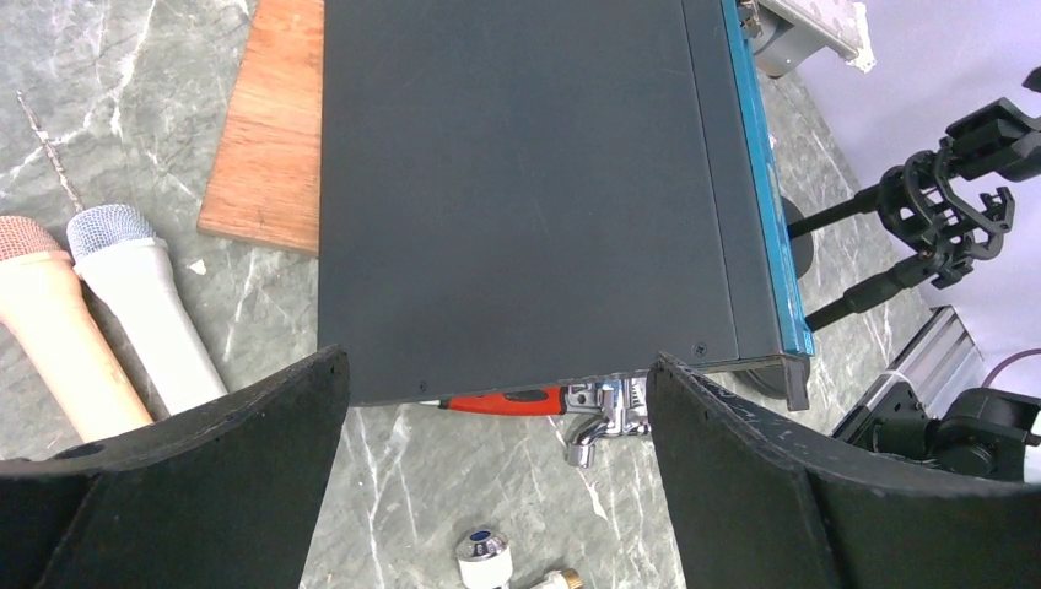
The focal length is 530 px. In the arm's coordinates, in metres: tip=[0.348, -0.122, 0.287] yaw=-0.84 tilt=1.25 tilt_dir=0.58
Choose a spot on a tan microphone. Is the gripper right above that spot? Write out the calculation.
Tan microphone: at (44, 315)
Spot straight below the gripper: (358, 429)
Gap right in the image ≈ -0.183 m
Gap up in the image ≈ 0.051 m
Image right, in the arm's axes = (cos(yaw), sin(yaw)) = (cos(-0.84), sin(-0.84)) = (0.667, -0.745)
Image up, in the arm's axes = (-sin(yaw), cos(yaw)) = (0.745, 0.667)
Move = gap right × image right + gap up × image up = -0.183 × (0.667, -0.745) + 0.051 × (0.745, 0.667) = (-0.084, 0.170) m
Goal = tip + move = (0.348, -0.122) + (-0.084, 0.170) = (0.264, 0.048) m
Length of the move = √((-0.084)² + 0.170²) = 0.190 m
Lined up (within 0.02 m)? 0.190 ≥ 0.02, so no
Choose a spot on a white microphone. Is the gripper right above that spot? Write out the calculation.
White microphone: at (120, 257)
Spot straight below the gripper: (358, 429)
Gap right in the image ≈ -0.154 m
Gap up in the image ≈ 0.088 m
Image right, in the arm's axes = (cos(yaw), sin(yaw)) = (cos(-0.84), sin(-0.84)) = (0.667, -0.745)
Image up, in the arm's axes = (-sin(yaw), cos(yaw)) = (0.745, 0.667)
Move = gap right × image right + gap up × image up = -0.154 × (0.667, -0.745) + 0.088 × (0.745, 0.667) = (-0.037, 0.173) m
Goal = tip + move = (0.348, -0.122) + (-0.037, 0.173) = (0.311, 0.051) m
Length of the move = √((-0.037)² + 0.173²) = 0.177 m
Lined up (within 0.02 m)? 0.177 ≥ 0.02, so no
